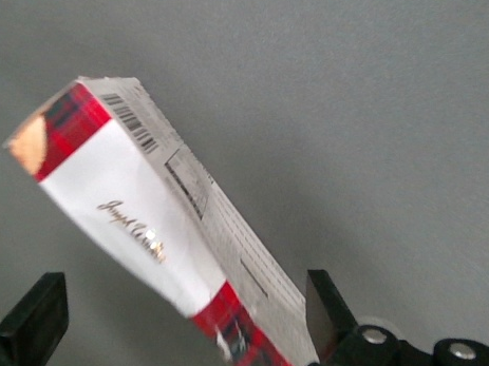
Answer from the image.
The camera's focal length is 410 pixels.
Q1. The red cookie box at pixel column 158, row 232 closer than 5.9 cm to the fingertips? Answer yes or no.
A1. yes

